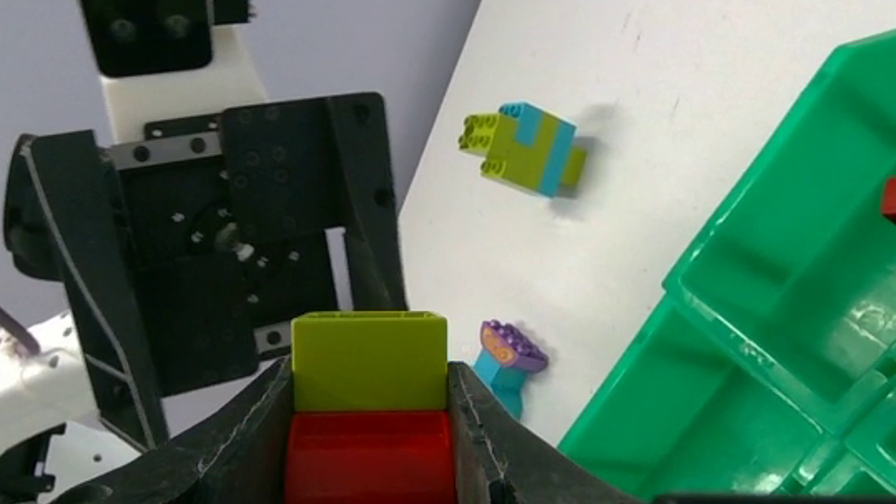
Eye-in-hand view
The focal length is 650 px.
Prompt: Let me know the length of the yellow-green brick seen at 356,360. In m, please.
Response: 0.031 m

Prompt: Which sits closer to the camera, the yellow-green brick seen at 356,360 or the green tray, in this frame?
Response: the yellow-green brick

Prompt: Tell me the distance from the viewpoint to the red lego seen at 371,473. In m, please.
Response: 0.119 m

Prompt: How wide do my fingers need to spread to hold the yellow-green brick seen at 356,360 (m)?
Response: 0.020 m

